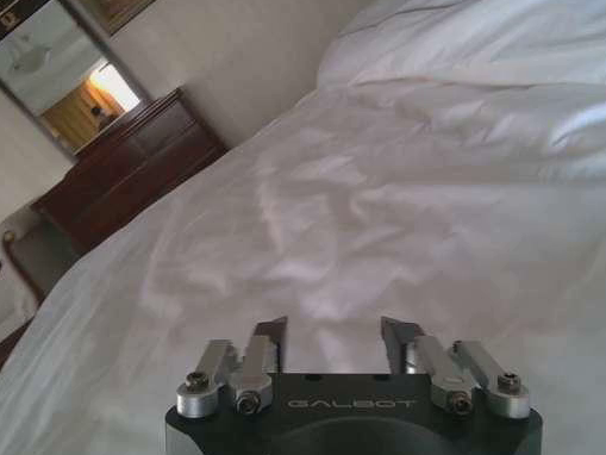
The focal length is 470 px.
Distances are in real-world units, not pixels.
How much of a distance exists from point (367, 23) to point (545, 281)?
1088 mm

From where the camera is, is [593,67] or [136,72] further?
[136,72]

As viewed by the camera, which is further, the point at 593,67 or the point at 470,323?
the point at 593,67

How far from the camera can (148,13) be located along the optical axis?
2.903m

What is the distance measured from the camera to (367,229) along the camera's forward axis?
1.581 ft

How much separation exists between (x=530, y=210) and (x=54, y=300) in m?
1.236

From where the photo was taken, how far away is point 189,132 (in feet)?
9.059

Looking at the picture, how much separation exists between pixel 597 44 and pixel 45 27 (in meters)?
3.167

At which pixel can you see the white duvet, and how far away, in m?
(416, 175), 0.511 m

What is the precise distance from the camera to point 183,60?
9.919 feet

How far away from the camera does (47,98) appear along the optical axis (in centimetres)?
292.7

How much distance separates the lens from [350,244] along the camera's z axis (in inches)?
18.93

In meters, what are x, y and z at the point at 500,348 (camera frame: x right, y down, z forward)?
(0.123, 0.075, 0.285)

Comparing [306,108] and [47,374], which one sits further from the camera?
[306,108]

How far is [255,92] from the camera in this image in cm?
315.8

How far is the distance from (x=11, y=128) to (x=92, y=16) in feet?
2.868

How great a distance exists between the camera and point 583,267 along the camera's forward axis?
0.292m

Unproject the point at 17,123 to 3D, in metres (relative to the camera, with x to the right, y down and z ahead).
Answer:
(-1.804, -0.659, 2.964)
